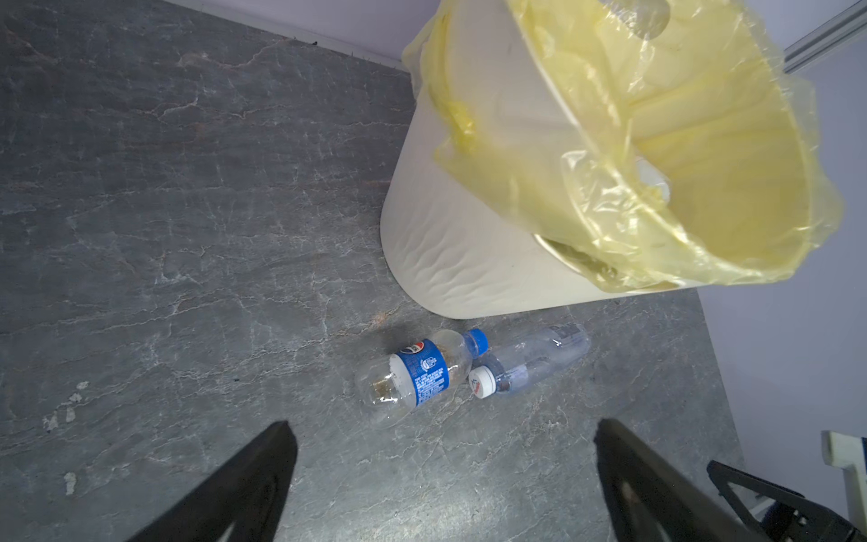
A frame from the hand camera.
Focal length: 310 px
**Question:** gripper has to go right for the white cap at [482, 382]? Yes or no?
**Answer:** Yes

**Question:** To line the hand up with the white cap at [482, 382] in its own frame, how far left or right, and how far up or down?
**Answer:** Go 0.054 metres to the right and 0.182 metres down.

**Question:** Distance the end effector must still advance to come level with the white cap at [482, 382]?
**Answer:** 0.198 metres more.

